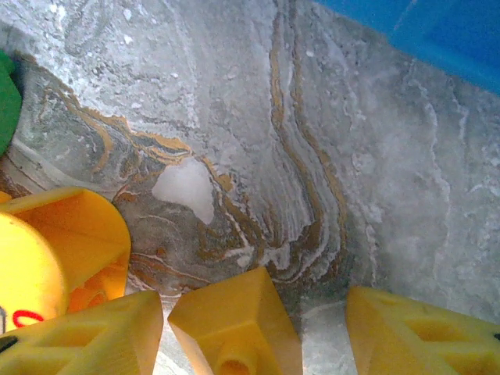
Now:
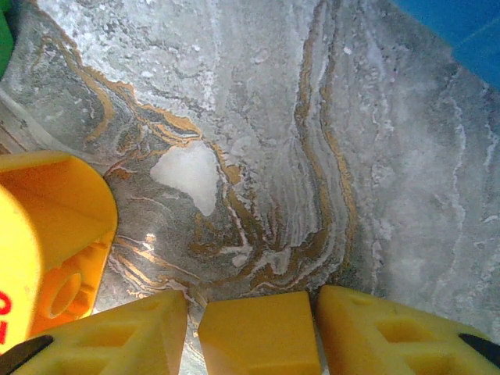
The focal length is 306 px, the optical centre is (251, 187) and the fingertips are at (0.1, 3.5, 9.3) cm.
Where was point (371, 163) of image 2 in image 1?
[350, 153]
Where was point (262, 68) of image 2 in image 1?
[235, 83]
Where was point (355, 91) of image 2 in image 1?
[323, 89]
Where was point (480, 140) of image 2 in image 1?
[450, 115]
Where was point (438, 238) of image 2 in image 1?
[428, 214]
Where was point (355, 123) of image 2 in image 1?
[328, 118]
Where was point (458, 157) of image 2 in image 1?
[432, 134]
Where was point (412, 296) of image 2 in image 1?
[413, 273]
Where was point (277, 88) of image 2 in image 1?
[252, 98]
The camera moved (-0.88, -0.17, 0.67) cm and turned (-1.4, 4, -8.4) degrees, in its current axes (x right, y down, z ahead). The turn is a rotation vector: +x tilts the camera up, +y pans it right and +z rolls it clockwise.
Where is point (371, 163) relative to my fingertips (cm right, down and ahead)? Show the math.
Same point in image 1: (350, 153)
Lens distortion: small
With the camera's turn undone = (350, 153) rotated by (1.4, -4, 8.4) degrees = (332, 159)
Parallax in x = 332 - 371 = -39 px
Pixels from centre = 332 - 251 = 81 px
Depth = (focal length * move right - pixels from centre * move ahead) / parallax = (306 * (-0.88) - 81 * 0.67) / (-39) = (-269.28 - 54.27) / (-39) = -323.55 / (-39) = 8.3 cm
Right of the camera = (x - centre x) * depth / focal length = (371 - 251) * 8.3 / 306 = 3.3 cm
Down from the camera = (y - centre y) * depth / focal length = (163 - 187) * 8.3 / 306 = -0.7 cm
From the fingertips = (right, down, depth) - fingertips = (3.3, -0.7, 8.3) - (0.1, 3.5, 9.3) = (3.2, -4.2, -1.0) cm
Between the fingers? no
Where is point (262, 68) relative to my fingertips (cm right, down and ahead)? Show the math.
Same point in image 1: (235, 83)
Lens distortion: small
With the camera's turn undone = (235, 83) rotated by (1.4, -4, 8.4) degrees = (229, 71)
Parallax in x = 229 - 262 = -33 px
Pixels from centre = 229 - 251 = -22 px
Depth = (focal length * move right - pixels from centre * move ahead) / parallax = (306 * (-0.88) - (-22) * 0.67) / (-33) = (-269.28 - (-14.74)) / (-33) = -254.54 / (-33) = 7.7 cm
Right of the camera = (x - centre x) * depth / focal length = (262 - 251) * 7.7 / 306 = 0.3 cm
Down from the camera = (y - centre y) * depth / focal length = (68 - 187) * 7.7 / 306 = -3.0 cm
From the fingertips = (right, down, depth) - fingertips = (0.3, -3.0, 7.7) - (0.1, 3.5, 9.3) = (0.2, -6.5, -1.6) cm
Between the fingers? no
